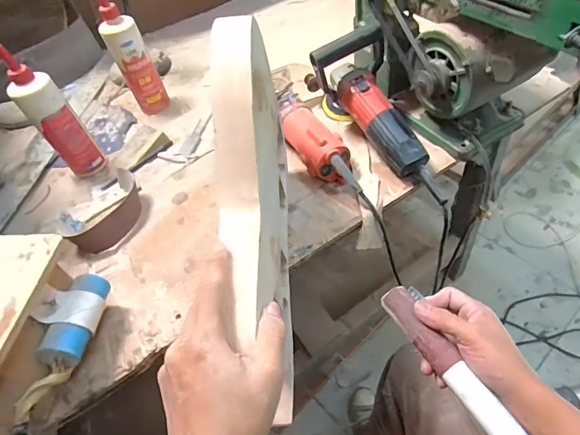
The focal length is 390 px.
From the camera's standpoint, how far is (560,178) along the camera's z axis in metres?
1.430

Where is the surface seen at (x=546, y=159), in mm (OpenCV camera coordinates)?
(1003, -227, 1476)

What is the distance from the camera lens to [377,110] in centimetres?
62.4

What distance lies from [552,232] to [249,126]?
4.391 ft

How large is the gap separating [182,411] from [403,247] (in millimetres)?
1204

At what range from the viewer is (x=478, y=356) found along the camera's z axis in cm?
37.8

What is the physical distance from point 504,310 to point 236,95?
1.174 meters

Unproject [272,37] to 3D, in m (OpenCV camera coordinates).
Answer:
(-0.040, -0.424, 0.926)

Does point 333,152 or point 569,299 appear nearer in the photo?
point 333,152

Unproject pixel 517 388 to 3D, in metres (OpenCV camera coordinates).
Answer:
(0.215, 0.162, 0.358)

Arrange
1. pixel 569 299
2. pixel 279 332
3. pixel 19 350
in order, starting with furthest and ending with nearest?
pixel 569 299, pixel 19 350, pixel 279 332

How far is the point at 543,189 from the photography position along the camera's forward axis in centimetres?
140.7

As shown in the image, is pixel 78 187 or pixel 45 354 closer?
pixel 45 354

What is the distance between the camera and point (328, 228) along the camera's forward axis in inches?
23.37

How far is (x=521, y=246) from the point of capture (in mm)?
1297

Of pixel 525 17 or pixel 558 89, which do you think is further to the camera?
pixel 558 89

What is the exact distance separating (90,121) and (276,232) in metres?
0.645

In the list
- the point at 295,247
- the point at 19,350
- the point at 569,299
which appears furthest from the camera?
the point at 569,299

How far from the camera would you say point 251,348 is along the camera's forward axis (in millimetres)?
293

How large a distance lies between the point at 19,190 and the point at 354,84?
636mm

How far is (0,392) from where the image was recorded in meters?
0.432

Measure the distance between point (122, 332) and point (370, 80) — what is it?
0.542 meters

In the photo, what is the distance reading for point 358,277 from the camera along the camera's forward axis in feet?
4.294
